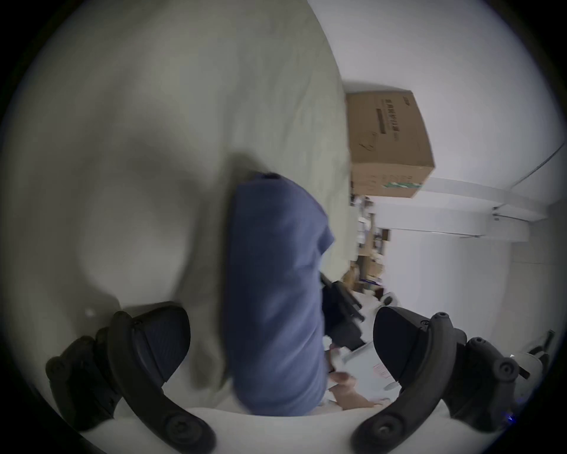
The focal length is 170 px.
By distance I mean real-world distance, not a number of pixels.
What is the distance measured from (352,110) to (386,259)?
268.5 cm

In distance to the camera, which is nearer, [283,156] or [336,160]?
[283,156]

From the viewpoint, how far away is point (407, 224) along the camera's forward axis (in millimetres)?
2541

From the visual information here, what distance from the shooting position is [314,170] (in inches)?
10.62

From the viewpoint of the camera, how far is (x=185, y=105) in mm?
68

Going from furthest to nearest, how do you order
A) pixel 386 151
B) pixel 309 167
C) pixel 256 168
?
pixel 386 151 > pixel 309 167 > pixel 256 168

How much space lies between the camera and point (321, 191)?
0.320m

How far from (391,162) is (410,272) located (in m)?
2.730

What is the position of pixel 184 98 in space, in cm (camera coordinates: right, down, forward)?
(-5.7, -7.4, 6.6)

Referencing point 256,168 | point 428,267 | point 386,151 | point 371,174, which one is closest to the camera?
point 256,168

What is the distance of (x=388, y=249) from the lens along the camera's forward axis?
8.829 feet

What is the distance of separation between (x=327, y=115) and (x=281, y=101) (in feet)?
0.849

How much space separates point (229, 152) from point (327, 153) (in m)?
0.307

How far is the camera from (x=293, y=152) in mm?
195

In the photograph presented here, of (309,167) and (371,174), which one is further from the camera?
(371,174)

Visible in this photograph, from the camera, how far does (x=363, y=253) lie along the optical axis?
1.738m

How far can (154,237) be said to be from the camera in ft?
0.229

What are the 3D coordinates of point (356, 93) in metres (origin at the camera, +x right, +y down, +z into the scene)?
(0.496, -0.923, 0.838)

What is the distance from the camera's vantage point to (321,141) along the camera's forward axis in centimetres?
30.2

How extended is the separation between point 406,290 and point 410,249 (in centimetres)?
77.1

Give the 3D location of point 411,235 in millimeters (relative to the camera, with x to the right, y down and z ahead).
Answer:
(2354, 142, 2521)

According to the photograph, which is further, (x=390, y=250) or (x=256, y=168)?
(x=390, y=250)

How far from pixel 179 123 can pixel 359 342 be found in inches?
10.25
